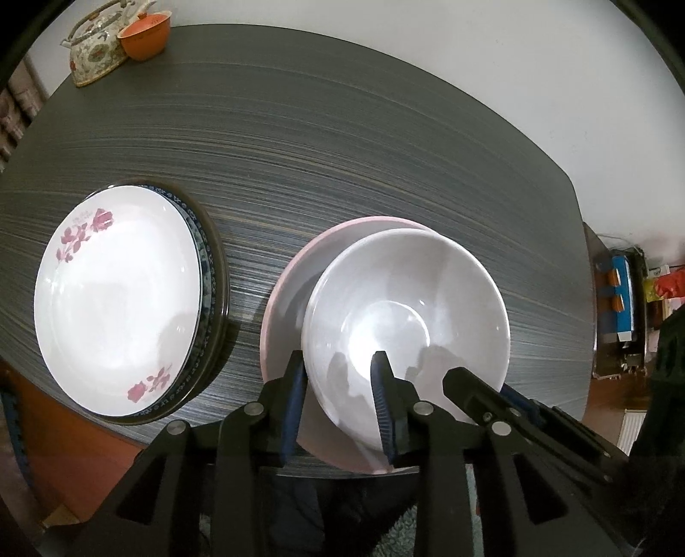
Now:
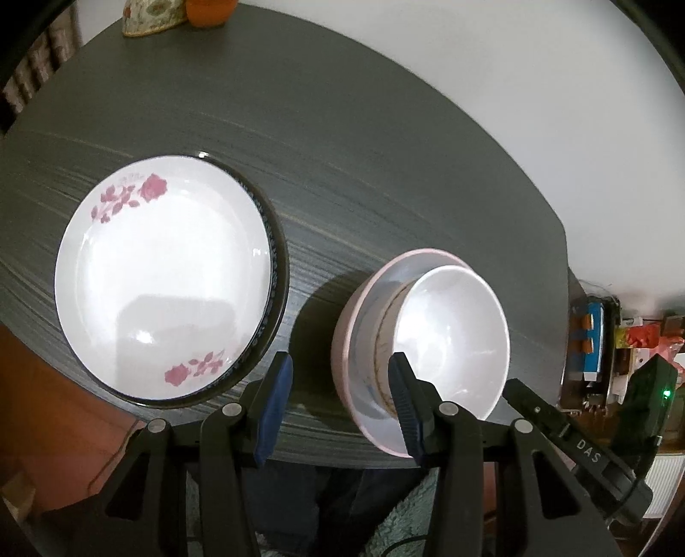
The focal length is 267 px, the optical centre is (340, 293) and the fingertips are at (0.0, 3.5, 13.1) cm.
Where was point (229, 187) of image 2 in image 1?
[160, 205]
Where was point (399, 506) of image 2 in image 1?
[405, 515]
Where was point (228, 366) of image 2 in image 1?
[173, 379]
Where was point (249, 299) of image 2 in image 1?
[186, 310]
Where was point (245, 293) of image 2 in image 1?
[182, 305]
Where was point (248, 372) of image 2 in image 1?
[210, 382]
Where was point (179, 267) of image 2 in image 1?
[130, 289]
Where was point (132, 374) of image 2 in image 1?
[103, 395]
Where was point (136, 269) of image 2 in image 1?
[98, 298]
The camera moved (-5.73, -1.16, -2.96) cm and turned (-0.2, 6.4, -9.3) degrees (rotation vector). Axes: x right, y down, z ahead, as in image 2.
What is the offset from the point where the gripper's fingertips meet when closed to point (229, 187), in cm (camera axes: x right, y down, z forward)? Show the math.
In image 1: (160, 205)
Lens distortion: too large to triangulate
Depth by eye: about 17.1 cm
Right of the camera: about -8.0 cm
Down from the camera: about -7.7 cm
Offset = (right, down, depth) - fingertips = (-8.0, -7.7, 17.1) - (0.0, 3.5, 13.1) = (-8.0, -11.2, 4.0) cm
Is that point where the fingertips would close? no
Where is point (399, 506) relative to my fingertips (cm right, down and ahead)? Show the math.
In image 1: (405, 515)
Lens distortion: too large to triangulate
Depth by eye: about 22.0 cm
Right of the camera: about 6.6 cm
Down from the camera: about 23.6 cm
Offset = (right, down, depth) - fingertips = (6.6, 23.6, 22.0) - (0.0, 3.5, 13.1) = (6.6, 20.1, 8.9) cm
Is that point where the fingertips would close? no
